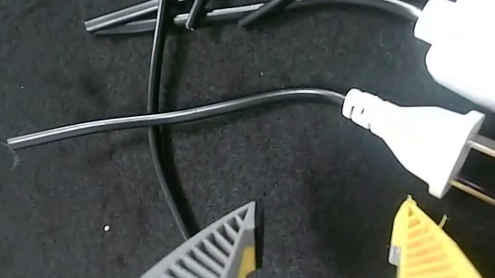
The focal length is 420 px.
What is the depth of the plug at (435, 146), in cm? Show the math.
True size ~ 2.2 cm
Edge pixels: (428, 187), (443, 109)
Size in the image = sqrt((443 - 428)**2 + (187 - 109)**2) = 79 px
Depth = focal length * true size / size in the image = 420 * 2.2 / 79 = 11.7 cm
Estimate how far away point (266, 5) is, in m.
0.145
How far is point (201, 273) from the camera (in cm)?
9.5
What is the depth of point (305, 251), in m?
0.139
